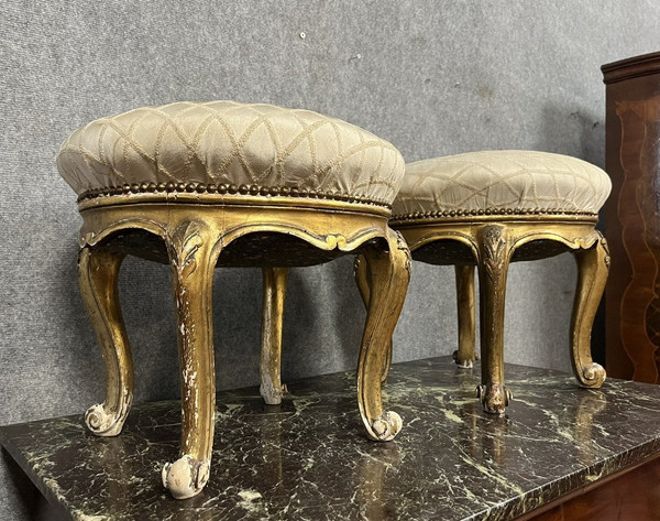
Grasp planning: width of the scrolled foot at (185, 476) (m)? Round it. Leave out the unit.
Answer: 0.06
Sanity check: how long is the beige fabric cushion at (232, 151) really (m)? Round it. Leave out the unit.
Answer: 0.42
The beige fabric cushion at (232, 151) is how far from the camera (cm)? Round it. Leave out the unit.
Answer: 106
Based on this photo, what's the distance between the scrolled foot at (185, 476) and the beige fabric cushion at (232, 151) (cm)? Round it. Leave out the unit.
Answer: 40
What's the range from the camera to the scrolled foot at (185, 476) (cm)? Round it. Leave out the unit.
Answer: 106
